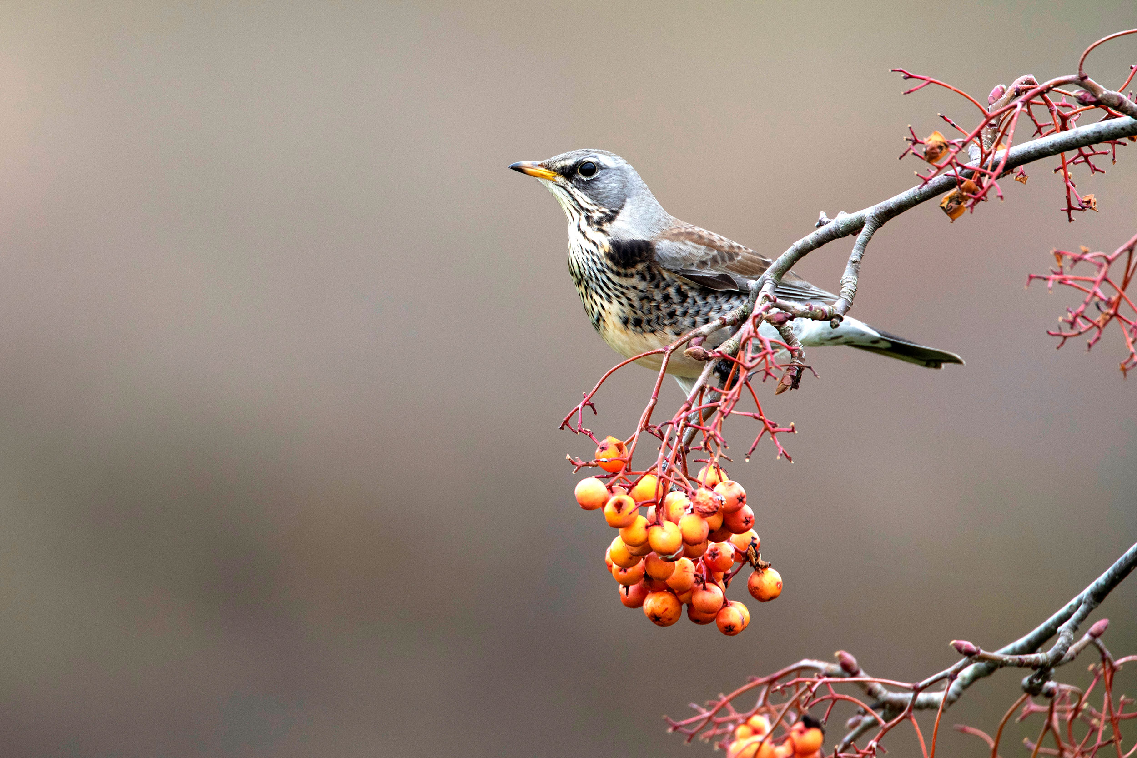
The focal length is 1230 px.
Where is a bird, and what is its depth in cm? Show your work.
Position in the image: (673, 269)
Endpoints: (510, 167), (960, 362)
Size in pixels = √((960 - 510)² + (362 - 167)²) = 490 px
Real size ≈ 24.0 cm
Distance = focal length × real size / size in pixels = 1230 × 24.0 / 490 = 60.2 cm
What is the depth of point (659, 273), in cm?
59.0
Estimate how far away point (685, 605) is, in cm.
38.2
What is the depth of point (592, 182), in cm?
60.6
